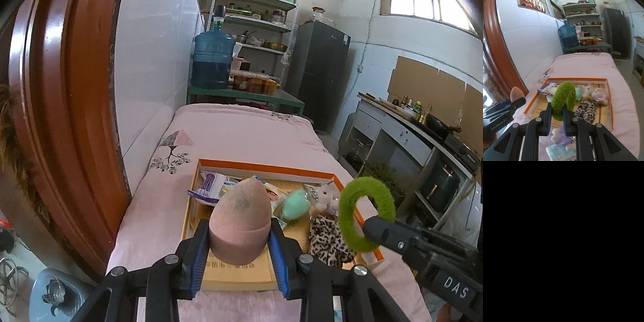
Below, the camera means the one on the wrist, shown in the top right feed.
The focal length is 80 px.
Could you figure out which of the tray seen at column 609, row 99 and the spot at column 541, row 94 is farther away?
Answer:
The spot at column 541, row 94
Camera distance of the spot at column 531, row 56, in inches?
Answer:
Roughly 17.6 in
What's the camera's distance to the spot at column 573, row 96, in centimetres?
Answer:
Roughly 13.0 cm
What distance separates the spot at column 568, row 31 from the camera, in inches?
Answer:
Roughly 40.0 in
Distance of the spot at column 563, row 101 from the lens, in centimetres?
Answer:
Roughly 10.0 cm
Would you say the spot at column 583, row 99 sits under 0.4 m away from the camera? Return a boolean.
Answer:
True
